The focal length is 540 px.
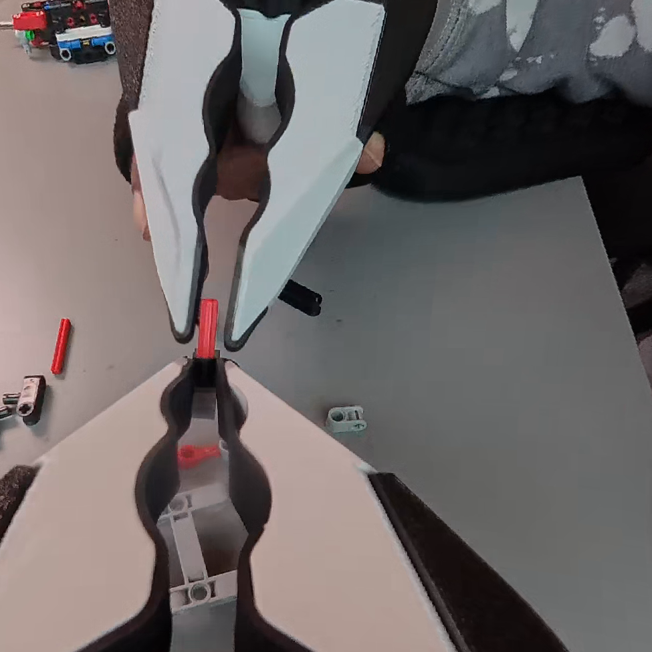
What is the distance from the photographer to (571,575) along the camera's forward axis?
0.640ft

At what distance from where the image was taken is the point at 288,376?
0.238 m

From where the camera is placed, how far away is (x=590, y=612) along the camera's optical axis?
187 mm

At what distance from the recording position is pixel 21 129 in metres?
0.346

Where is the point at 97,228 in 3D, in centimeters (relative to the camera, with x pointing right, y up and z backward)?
(-12.9, 5.3, -29.1)

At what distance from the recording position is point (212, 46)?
165mm

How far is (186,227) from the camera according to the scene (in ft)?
0.486

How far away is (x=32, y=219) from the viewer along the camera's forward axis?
11.45 inches

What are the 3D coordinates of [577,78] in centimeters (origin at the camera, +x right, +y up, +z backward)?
(11.7, 11.8, -33.5)

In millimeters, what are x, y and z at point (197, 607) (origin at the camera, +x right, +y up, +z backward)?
(-45, -98, -168)

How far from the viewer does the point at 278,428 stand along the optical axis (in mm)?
106

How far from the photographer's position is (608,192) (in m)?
0.421
